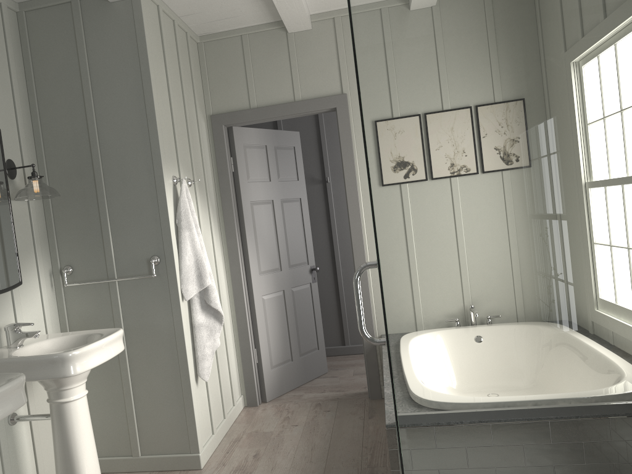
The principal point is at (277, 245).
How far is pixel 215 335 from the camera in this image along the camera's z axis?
329 cm

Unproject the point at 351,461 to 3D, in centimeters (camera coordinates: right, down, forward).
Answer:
(40, 119, 299)

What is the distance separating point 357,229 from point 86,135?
1.90 meters

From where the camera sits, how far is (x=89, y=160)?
3.14m

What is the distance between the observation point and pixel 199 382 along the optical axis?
10.7 feet

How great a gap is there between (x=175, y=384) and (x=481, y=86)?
8.46 feet

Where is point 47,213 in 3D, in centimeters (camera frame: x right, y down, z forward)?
(-135, -19, 319)

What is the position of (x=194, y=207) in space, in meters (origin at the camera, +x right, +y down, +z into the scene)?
(-0.54, -0.25, 3.55)

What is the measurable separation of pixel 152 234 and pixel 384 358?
5.10 feet

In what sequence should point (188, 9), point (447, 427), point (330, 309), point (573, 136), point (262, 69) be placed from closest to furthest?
1. point (573, 136)
2. point (447, 427)
3. point (188, 9)
4. point (262, 69)
5. point (330, 309)

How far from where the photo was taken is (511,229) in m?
1.00

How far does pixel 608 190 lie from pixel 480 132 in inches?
9.6

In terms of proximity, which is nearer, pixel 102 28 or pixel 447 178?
pixel 447 178

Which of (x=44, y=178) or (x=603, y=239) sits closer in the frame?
(x=603, y=239)

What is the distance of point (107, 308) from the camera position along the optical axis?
125 inches

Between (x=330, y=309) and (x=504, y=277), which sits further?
(x=330, y=309)

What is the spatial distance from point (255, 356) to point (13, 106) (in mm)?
2358

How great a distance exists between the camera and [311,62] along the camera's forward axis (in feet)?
12.8

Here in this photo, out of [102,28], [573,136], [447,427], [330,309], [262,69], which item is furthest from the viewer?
[330,309]

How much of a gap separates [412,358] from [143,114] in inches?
96.3

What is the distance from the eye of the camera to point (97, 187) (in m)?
3.13

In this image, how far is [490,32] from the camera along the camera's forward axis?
989mm

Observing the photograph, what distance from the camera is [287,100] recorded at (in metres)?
3.94
